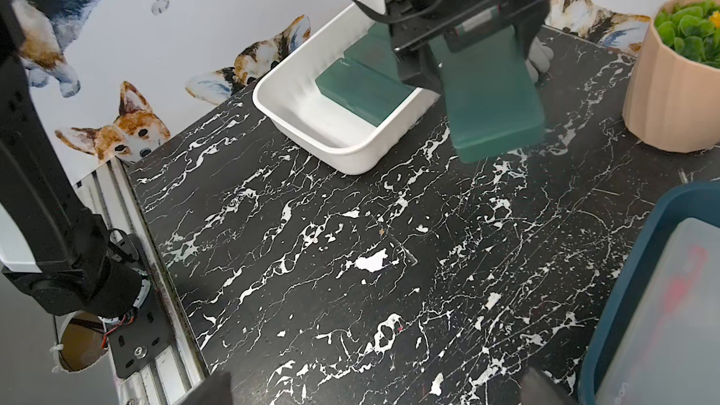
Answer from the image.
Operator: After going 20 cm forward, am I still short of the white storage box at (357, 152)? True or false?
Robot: true
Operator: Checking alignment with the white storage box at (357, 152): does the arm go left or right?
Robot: left
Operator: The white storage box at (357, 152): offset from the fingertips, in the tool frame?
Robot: left by 3.0 cm, down by 5.0 cm, forward by 34.0 cm
